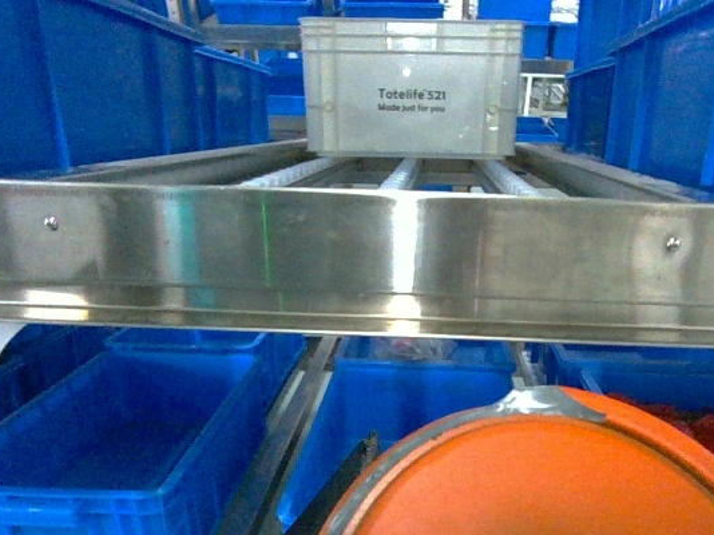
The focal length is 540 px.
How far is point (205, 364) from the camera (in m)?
1.029
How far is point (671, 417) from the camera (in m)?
0.972
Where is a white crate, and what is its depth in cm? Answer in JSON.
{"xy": [396, 87], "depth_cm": 94.0}
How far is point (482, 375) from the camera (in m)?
0.993
